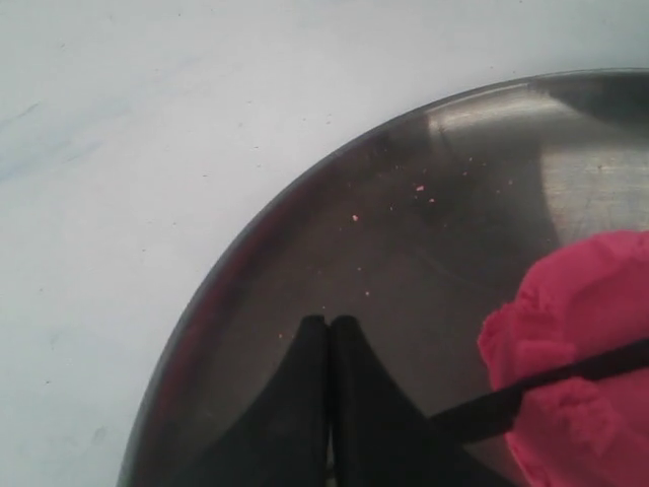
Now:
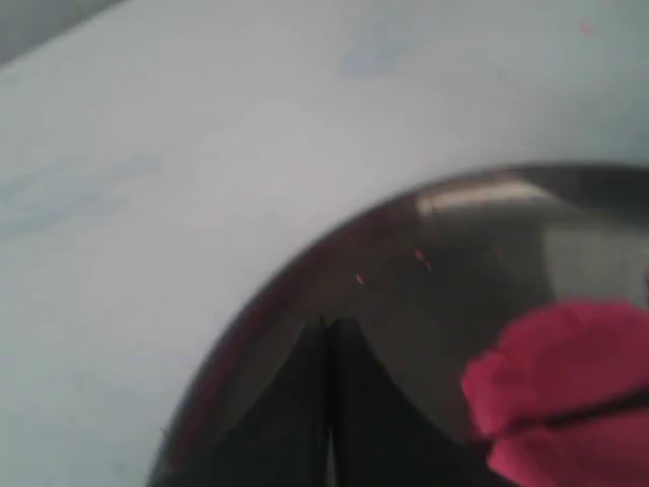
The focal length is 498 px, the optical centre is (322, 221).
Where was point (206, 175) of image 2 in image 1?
[161, 99]
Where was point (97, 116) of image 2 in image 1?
[41, 48]
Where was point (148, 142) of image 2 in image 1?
[97, 71]
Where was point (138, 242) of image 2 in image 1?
[86, 174]
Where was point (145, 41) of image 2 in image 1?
out of view
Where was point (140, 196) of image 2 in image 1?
[88, 126]
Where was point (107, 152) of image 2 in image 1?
[52, 84]
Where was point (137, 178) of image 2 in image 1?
[85, 108]
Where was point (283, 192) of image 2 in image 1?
[247, 111]
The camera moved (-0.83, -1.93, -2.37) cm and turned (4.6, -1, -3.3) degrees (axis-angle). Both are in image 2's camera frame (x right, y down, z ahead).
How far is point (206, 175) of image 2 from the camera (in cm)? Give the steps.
Same point in image 1: (161, 99)
Lens distortion: small
With the camera's turn undone = (161, 99) rotated by (-4.6, 1, 3.3) degrees = (179, 133)
Disparity in y = 133 - 175 = -42 px
Pixels from centre = 133 - 221 = -88 px
Depth = (focal length × move down - pixels from centre × move ahead) / disparity = (498 × (-1.93) - (-88) × (-2.37)) / (-42) = (-961.14 - 208.56) / (-42) = -1169.7 / (-42) = 27.9 cm
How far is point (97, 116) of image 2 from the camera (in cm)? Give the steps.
Same point in image 1: (41, 48)
Lens distortion: small
With the camera's turn undone = (41, 48) rotated by (-4.6, 1, 3.3) degrees = (68, 78)
Disparity in y = 78 - 116 = -38 px
Pixels from centre = 78 - 221 = -143 px
Depth = (focal length × move down - pixels from centre × move ahead) / disparity = (498 × (-1.93) - (-143) × (-2.37)) / (-38) = (-961.14 - 338.91) / (-38) = -1300.05 / (-38) = 34.2 cm
